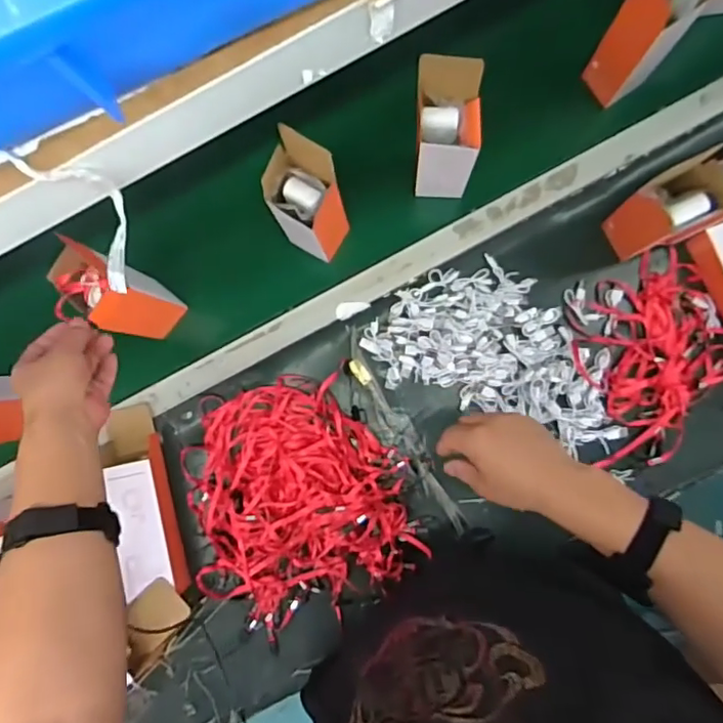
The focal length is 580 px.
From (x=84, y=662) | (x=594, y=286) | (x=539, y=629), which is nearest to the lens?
(x=84, y=662)

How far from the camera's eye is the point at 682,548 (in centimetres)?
45.1

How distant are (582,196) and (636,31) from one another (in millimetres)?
198

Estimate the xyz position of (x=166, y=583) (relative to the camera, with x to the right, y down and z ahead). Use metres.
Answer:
(-0.243, 0.276, 0.724)

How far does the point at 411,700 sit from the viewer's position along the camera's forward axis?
1.176 feet

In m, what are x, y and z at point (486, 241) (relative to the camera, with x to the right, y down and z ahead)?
(0.169, -0.162, 0.778)

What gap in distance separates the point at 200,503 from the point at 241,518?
81mm

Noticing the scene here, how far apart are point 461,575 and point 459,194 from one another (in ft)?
1.613

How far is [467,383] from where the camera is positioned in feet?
2.495

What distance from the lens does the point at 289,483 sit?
28.75 inches

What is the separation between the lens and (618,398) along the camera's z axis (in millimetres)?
743

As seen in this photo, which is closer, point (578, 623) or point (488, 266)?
point (578, 623)

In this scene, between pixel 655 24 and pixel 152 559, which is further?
pixel 152 559

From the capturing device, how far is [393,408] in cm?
77.4

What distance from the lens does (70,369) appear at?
1.749ft

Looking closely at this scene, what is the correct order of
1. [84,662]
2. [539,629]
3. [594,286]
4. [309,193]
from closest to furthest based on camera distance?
[84,662], [309,193], [539,629], [594,286]

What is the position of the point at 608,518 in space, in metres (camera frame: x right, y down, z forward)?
(0.204, 0.130, 0.477)

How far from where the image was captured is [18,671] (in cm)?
39.1

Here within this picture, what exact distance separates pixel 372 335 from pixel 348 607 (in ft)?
1.169

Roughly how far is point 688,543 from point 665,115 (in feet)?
1.967

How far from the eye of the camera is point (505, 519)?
28.63 inches

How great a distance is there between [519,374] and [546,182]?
10.30 inches

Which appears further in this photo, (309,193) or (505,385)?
(505,385)
